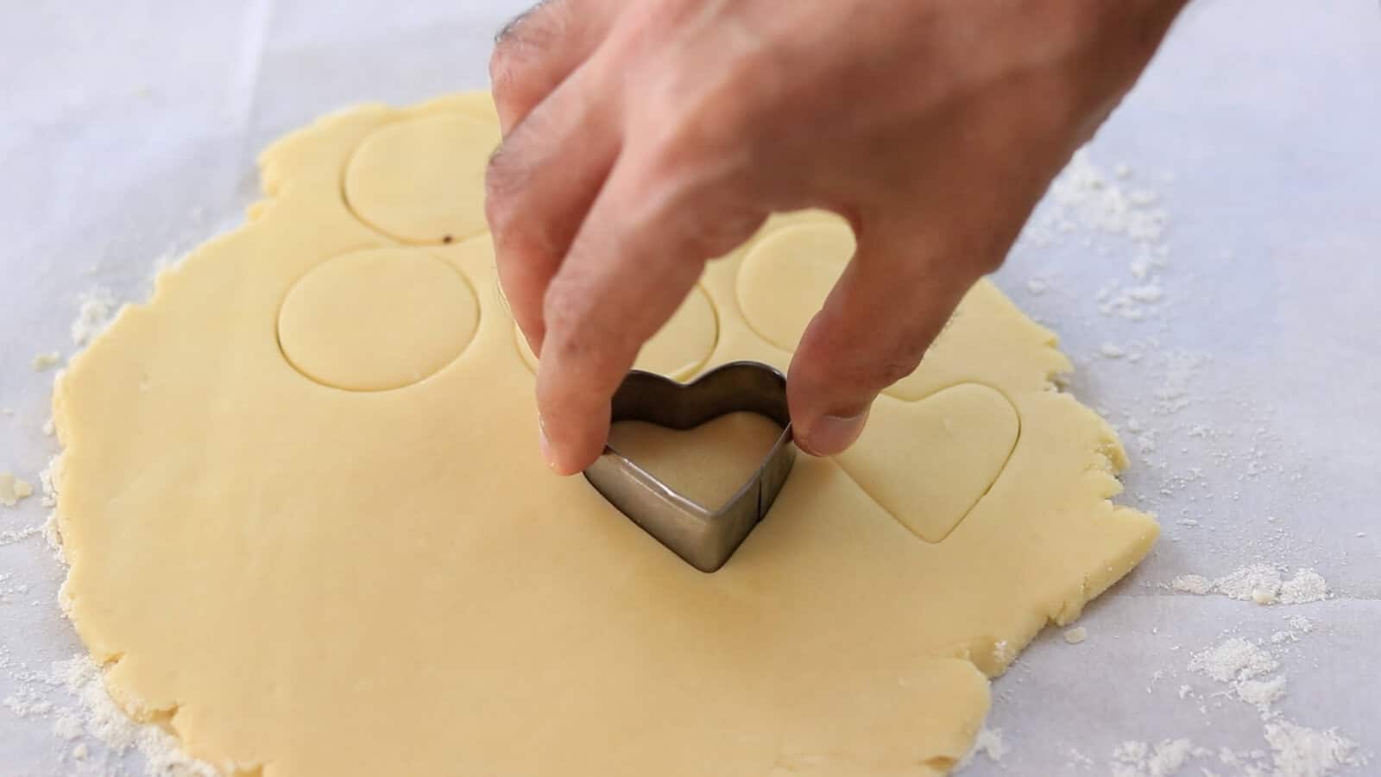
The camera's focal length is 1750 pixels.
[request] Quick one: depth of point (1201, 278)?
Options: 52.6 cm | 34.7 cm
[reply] 52.6 cm
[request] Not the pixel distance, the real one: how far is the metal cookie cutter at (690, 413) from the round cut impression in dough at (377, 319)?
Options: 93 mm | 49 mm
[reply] 93 mm
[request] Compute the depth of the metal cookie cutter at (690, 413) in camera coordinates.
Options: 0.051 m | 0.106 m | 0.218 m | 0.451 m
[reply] 0.451 m
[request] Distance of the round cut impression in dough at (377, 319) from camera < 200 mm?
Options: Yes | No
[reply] No
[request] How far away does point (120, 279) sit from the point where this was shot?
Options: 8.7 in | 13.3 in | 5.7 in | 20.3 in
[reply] 20.3 in
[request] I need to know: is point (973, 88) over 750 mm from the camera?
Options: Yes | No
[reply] No
